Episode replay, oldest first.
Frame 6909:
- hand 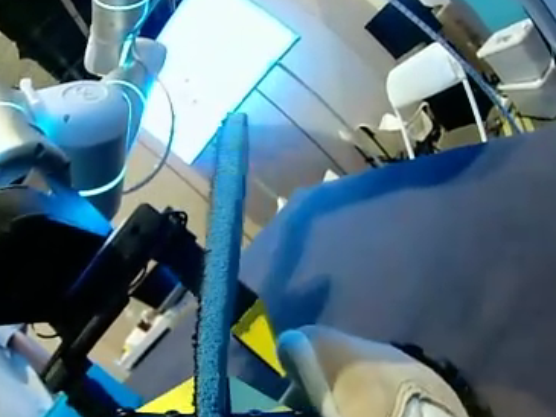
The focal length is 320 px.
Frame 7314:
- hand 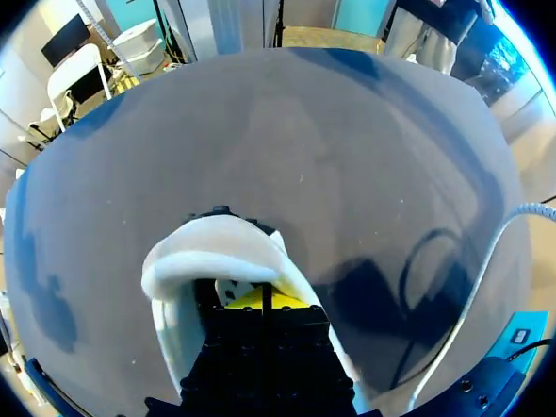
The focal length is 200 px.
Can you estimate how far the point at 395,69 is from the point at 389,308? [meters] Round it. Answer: Roughly 0.38 m
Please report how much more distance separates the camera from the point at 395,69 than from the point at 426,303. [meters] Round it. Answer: Roughly 0.09 m
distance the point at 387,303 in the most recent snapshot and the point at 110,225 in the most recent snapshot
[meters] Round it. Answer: Roughly 0.31 m
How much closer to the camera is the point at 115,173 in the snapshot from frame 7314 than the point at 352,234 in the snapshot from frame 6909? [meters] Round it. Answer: 0.25 m
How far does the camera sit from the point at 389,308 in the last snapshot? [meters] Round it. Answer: Roughly 0.16 m
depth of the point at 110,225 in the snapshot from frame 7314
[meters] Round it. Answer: Roughly 0.17 m
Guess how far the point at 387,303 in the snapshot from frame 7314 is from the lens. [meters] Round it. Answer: Roughly 0.16 m
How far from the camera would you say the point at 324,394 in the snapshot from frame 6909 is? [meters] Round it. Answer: Roughly 0.07 m
